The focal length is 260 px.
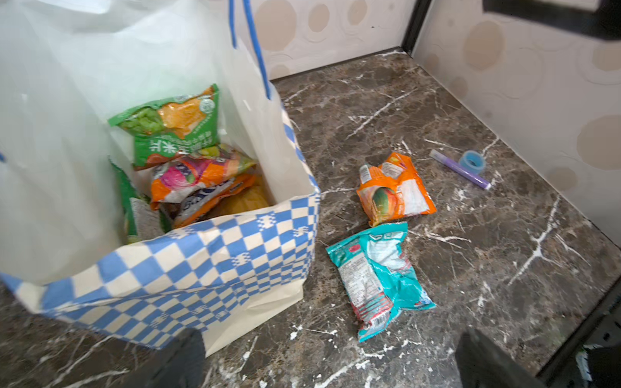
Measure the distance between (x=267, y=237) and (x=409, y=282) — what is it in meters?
0.25

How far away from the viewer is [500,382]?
68mm

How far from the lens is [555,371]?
1.136 ft

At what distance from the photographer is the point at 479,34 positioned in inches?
24.16

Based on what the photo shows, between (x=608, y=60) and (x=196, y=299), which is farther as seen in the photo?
(x=608, y=60)

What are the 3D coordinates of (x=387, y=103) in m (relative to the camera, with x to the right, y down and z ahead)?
(0.191, -0.209, 0.626)

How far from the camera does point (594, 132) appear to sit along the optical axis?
0.48m

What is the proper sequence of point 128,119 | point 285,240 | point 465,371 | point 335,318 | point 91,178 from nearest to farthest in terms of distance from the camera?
point 465,371
point 285,240
point 91,178
point 128,119
point 335,318

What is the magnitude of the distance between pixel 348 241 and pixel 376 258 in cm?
4.9

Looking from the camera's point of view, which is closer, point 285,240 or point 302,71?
point 285,240

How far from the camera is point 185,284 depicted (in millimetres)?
169

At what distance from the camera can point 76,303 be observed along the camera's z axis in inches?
5.12

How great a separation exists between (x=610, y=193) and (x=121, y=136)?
35.03 inches

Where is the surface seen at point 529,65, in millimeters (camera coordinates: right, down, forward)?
(492, -269, 544)

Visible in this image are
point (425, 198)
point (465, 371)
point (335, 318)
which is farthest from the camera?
point (425, 198)

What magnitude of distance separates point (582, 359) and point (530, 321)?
0.230 ft

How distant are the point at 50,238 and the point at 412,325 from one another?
15.84 inches

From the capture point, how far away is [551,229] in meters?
0.47

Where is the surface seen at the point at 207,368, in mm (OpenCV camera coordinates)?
(-129, 207, 340)

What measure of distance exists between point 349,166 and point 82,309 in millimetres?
440

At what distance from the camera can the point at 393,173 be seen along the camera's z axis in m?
0.45

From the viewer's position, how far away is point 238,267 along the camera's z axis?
19.3 cm

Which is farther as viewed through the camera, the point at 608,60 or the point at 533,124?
the point at 533,124
